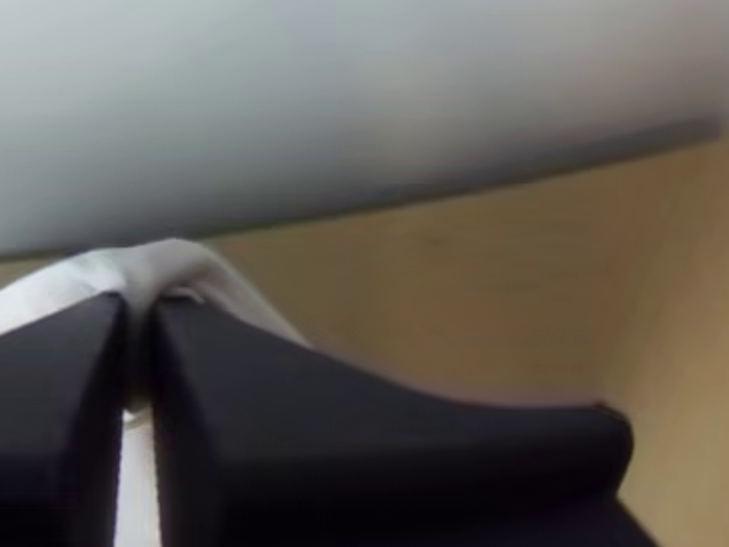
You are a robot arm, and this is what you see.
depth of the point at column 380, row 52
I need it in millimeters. Depth: 483 millimeters.
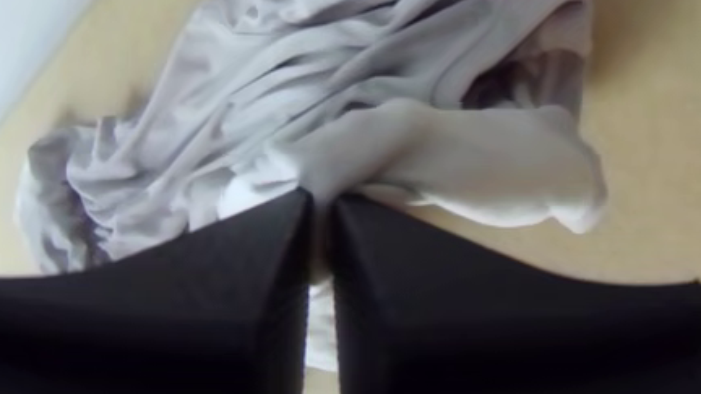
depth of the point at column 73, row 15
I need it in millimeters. Depth: 535 millimeters.
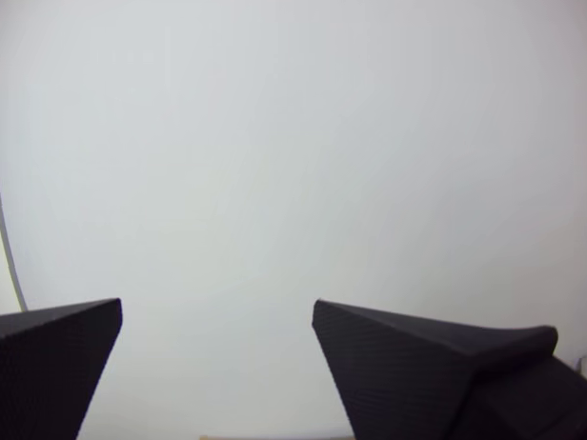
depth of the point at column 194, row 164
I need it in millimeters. Depth: 504 millimeters.
